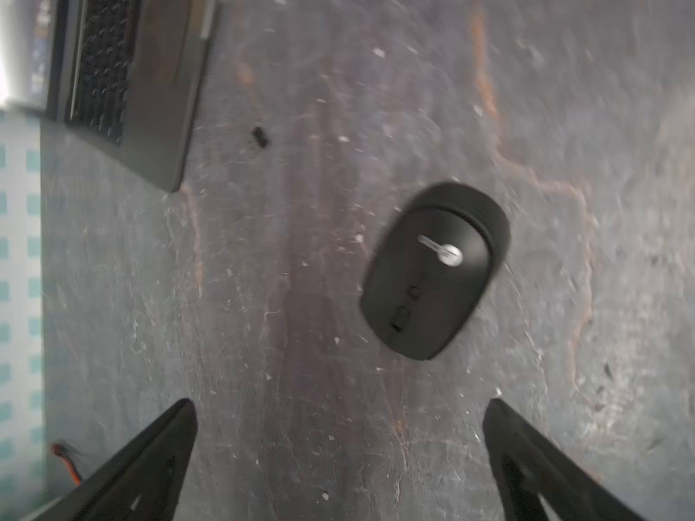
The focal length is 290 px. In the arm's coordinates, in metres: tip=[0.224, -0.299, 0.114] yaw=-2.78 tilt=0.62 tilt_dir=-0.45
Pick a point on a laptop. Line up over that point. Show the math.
Laptop: at (94, 64)
Where the gripper would land: (401, 339)
Error right in the image ~ -0.335 m
Error up in the image ~ 0.236 m
Image right, in the arm's axes = (cos(yaw), sin(yaw)) = (cos(-2.78), sin(-2.78)) = (-0.935, -0.354)
Image up, in the arm's axes = (-sin(yaw), cos(yaw)) = (0.354, -0.935)
Move = error right * image right + error up * image up = -0.335 * (-0.935, -0.354) + 0.236 * (0.354, -0.935) = (0.397, -0.102) m
Goal = tip + move = (0.224, -0.299) + (0.397, -0.102) = (0.621, -0.401) m
Distance to move = sqrt(0.397**2 + (-0.102)**2) = 0.410 m
Lined up before the move (within 0.02 m)? 0.410 >= 0.02, so no
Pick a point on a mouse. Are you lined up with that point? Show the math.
Mouse: at (424, 299)
Where the gripper would land: (401, 339)
Error right in the image ~ 0.013 m
Error up in the image ~ 0.024 m
Image right, in the arm's axes = (cos(yaw), sin(yaw)) = (cos(-2.78), sin(-2.78)) = (-0.935, -0.354)
Image up, in the arm's axes = (-sin(yaw), cos(yaw)) = (0.354, -0.935)
Move = error right * image right + error up * image up = 0.013 * (-0.935, -0.354) + 0.024 * (0.354, -0.935) = (-0.004, -0.027) m
Goal = tip + move = (0.224, -0.299) + (-0.004, -0.027) = (0.220, -0.326) m
Distance to move = sqrt((-0.004)**2 + (-0.027)**2) = 0.027 m
Lined up (within 0.02 m)? 0.027 >= 0.02, so no
